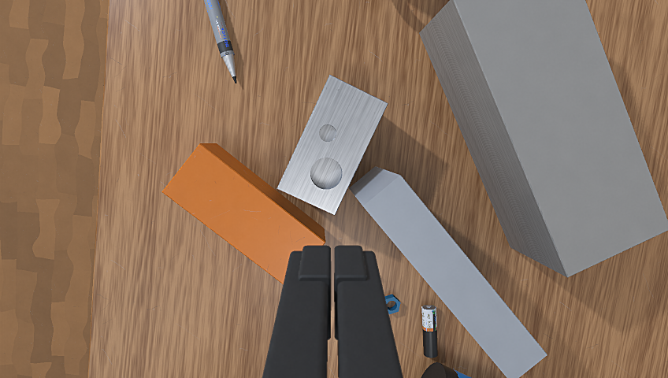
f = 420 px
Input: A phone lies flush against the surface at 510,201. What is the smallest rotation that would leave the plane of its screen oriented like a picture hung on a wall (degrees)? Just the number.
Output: 0
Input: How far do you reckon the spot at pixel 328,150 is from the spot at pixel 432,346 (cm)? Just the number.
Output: 22.8
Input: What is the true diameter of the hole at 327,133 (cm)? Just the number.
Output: 1.4
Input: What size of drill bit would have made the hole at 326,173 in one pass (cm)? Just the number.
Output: 2.6
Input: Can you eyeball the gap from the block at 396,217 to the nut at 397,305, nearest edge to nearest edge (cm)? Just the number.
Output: 3.4
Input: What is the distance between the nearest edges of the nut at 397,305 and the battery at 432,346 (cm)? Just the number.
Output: 2.3
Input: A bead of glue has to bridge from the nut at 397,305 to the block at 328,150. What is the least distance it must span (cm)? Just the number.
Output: 10.8
